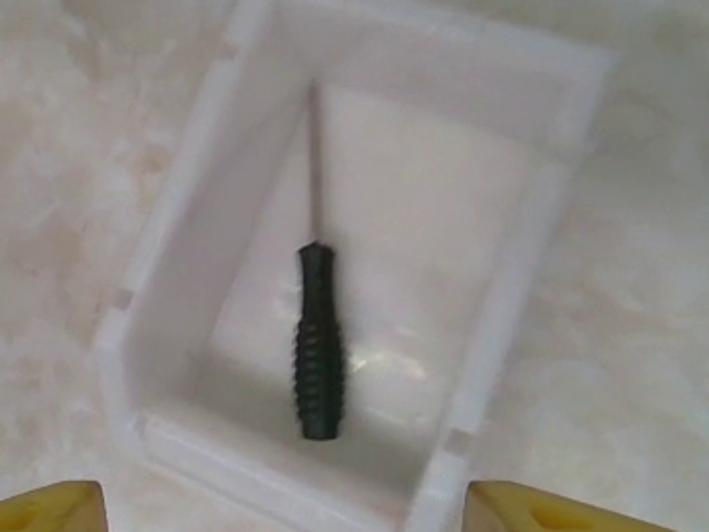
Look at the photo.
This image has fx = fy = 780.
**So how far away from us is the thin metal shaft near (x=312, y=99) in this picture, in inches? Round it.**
around 13 in

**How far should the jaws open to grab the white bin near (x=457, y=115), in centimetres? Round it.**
around 12 cm

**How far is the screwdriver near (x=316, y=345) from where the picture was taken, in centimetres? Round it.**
around 30 cm

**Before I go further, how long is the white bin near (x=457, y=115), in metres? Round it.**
around 0.18 m

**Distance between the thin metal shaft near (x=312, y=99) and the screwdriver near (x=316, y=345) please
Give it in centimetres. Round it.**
around 11 cm

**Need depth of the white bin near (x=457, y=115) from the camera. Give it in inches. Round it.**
around 12 in

